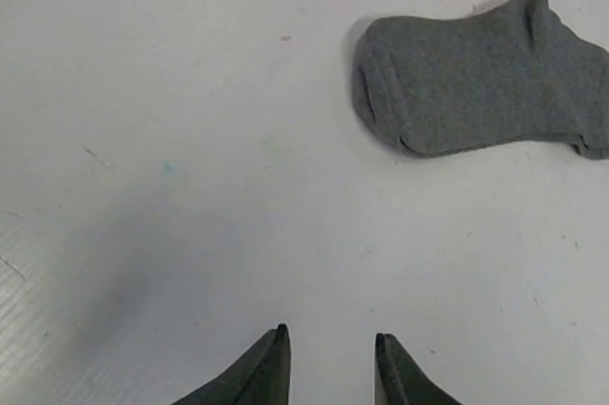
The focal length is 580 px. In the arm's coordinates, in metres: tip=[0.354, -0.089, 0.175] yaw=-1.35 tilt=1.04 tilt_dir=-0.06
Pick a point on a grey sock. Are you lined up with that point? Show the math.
Grey sock: at (499, 75)
Where the gripper would land if it went straight down: (204, 335)
Error right in the image: about 0.187 m
Error up in the image: about 0.176 m
Image right, in the arm's axes = (cos(yaw), sin(yaw)) = (cos(-1.35), sin(-1.35)) = (0.219, -0.976)
Image up, in the arm's axes = (-sin(yaw), cos(yaw)) = (0.976, 0.219)
Move = error right * image right + error up * image up = 0.187 * (0.219, -0.976) + 0.176 * (0.976, 0.219) = (0.213, -0.144) m
New position = tip + move = (0.354, -0.089) + (0.213, -0.144) = (0.567, -0.233) m
Length of the move = sqrt(0.213^2 + (-0.144)^2) = 0.257 m
Lined up (within 0.02 m)? 0.257 >= 0.02, so no
